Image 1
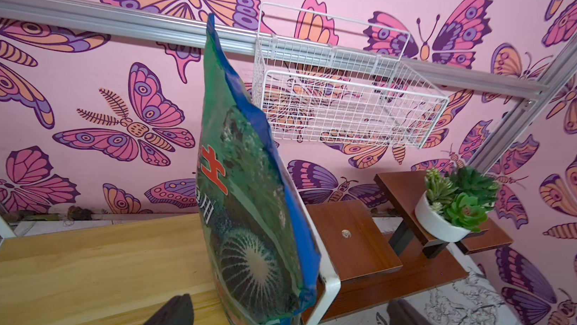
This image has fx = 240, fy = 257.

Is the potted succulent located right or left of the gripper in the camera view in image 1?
right
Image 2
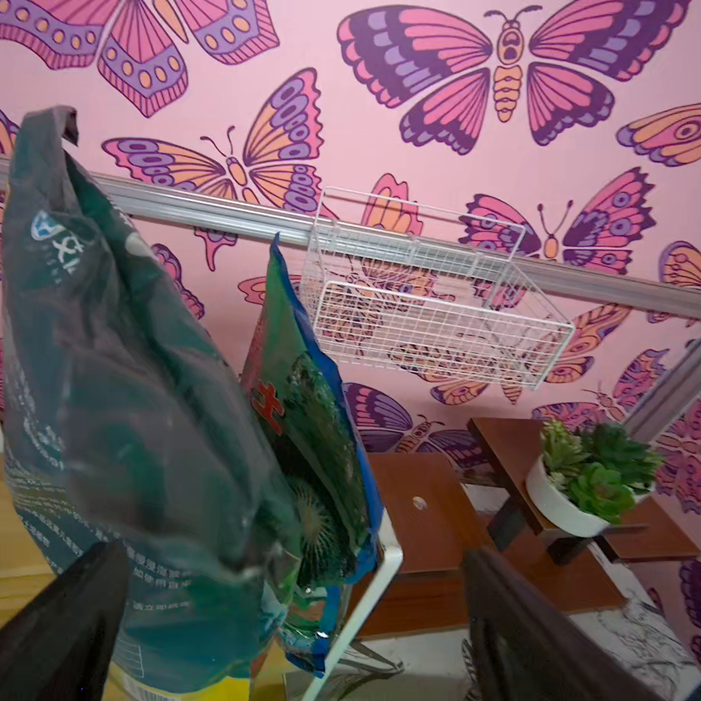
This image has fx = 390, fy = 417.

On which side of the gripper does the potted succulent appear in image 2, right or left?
right
